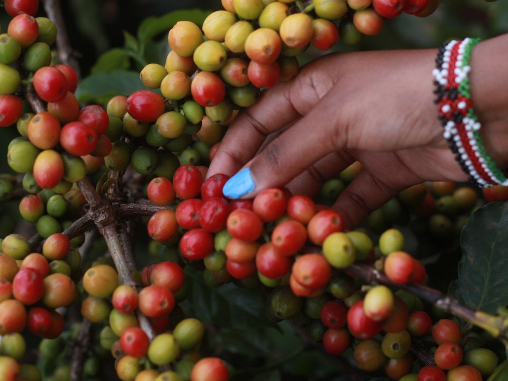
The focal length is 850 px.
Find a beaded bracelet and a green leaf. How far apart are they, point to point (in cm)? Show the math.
Beaded bracelet: pixel (464, 116), depth ~ 36.3 cm
Green leaf: pixel (493, 255), depth ~ 39.6 cm
Offset across the image ~ 6.7 cm
Depth offset = 39.6 - 36.3 = 3.3 cm
Distance = sqrt(offset across the image**2 + depth offset**2) = sqrt(6.7**2 + 3.3**2) = 7.5 cm
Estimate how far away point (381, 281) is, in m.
0.341
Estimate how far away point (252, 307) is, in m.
0.468
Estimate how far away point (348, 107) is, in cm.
37.7
